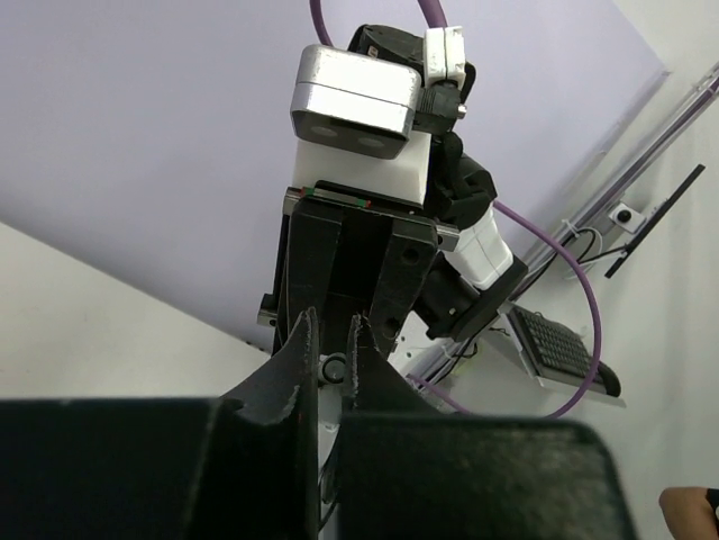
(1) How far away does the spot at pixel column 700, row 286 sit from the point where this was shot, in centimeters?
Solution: 107.3 cm
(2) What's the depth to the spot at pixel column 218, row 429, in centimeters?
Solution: 3.5 cm
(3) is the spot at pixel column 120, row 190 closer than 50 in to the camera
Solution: Yep
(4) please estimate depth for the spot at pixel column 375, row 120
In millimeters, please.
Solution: 147 mm
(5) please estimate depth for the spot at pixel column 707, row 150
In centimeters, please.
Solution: 90.9 cm
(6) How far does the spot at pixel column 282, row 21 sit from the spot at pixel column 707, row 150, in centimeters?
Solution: 88.8 cm
